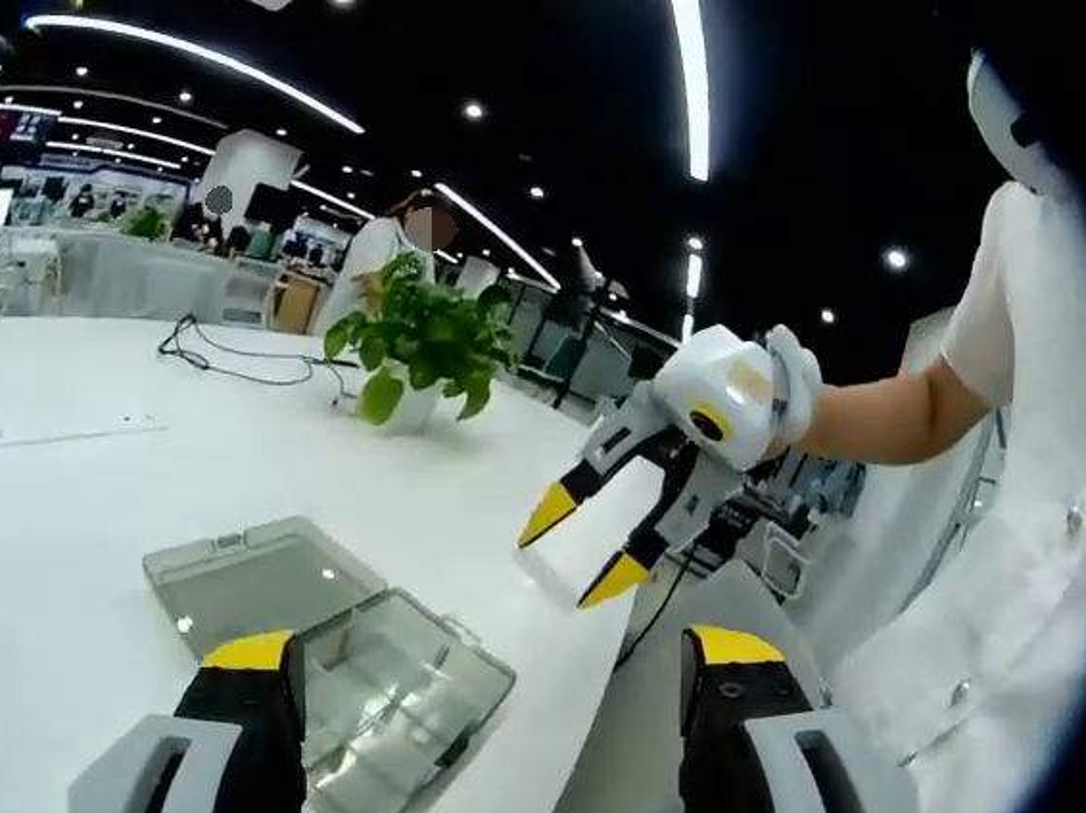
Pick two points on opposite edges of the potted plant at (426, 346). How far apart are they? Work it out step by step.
Real span ≈ 27.2 cm
Endpoints: (363, 416), (469, 300)
Apparent span = sqrt((469 - 363)^2 + (416 - 300)^2) = 157 px
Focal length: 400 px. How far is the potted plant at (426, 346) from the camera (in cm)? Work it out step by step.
Distance = focal length * real span / apparent span = 400 * 27.2 / 157 = 69.3 cm
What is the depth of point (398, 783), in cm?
17.9
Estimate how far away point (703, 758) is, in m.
0.061
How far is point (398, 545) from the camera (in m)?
0.420
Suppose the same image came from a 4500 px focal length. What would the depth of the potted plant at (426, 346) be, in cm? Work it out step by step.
Distance = focal length * real span / apparent span = 4500 * 27.2 / 157 = 779.6 cm
